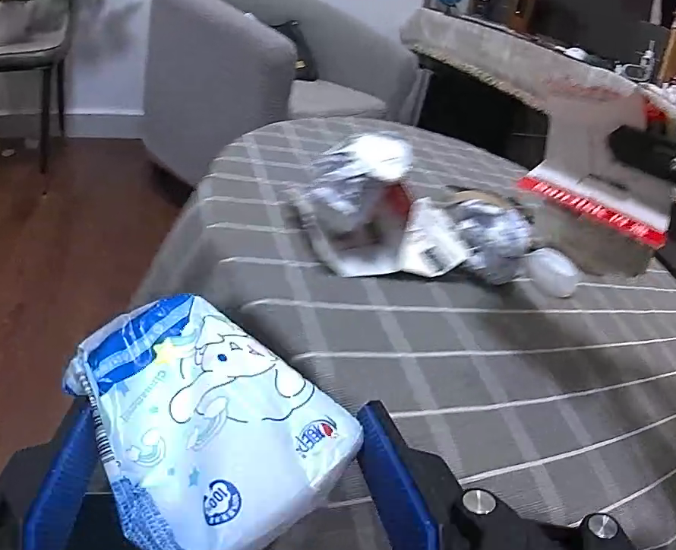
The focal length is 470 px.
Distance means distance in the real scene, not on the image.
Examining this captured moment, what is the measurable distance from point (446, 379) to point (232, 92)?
2.999ft

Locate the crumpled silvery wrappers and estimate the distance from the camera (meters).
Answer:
(364, 185), 0.230 meters

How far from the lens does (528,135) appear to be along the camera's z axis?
5.639ft

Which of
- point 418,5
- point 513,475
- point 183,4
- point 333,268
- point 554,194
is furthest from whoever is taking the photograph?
point 418,5

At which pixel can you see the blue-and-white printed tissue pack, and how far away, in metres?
[216, 437], 0.104 metres

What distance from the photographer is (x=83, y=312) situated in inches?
33.16

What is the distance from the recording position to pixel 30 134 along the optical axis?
140.9 cm

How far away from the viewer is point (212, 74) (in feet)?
3.180

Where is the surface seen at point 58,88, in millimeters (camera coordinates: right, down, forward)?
(-942, -676, 1330)

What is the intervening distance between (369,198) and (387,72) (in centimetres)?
126.9

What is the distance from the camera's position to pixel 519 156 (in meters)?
1.777

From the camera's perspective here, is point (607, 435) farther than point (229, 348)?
Yes

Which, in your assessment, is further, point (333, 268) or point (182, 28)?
point (182, 28)

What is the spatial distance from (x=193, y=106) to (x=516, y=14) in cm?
139.7

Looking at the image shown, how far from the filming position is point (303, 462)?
0.107 m

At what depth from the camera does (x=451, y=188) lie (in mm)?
408

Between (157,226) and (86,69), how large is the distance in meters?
0.774

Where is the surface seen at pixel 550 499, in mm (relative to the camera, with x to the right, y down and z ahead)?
(91, 86, 159)

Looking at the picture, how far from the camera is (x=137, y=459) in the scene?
0.098 m
